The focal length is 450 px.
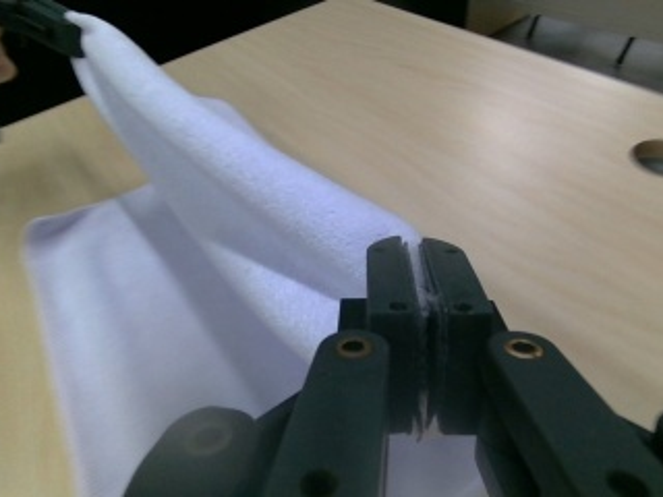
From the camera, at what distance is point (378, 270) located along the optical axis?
0.09 metres

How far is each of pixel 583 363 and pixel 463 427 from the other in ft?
0.66

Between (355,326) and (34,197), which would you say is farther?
(34,197)

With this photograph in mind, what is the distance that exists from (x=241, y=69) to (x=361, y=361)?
57.5 cm

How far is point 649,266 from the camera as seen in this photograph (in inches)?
10.61

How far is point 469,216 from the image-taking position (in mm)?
329

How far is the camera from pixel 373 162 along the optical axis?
395 millimetres

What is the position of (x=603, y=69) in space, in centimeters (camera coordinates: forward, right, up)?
(160.7, 103.2, 68.0)

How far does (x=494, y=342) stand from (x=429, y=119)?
38.8cm

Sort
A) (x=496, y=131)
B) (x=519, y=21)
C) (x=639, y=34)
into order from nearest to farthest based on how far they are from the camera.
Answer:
(x=496, y=131) < (x=639, y=34) < (x=519, y=21)

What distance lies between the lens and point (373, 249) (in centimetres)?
11.0

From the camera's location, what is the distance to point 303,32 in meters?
0.62

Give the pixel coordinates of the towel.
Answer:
(245, 218)

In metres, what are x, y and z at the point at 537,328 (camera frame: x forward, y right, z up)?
(0.257, 0.123, -0.047)

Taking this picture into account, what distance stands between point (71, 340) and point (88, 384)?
4.3 centimetres

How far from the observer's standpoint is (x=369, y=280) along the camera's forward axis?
0.09 m

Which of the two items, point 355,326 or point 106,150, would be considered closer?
point 355,326

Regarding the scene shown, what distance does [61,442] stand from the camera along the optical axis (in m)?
0.27
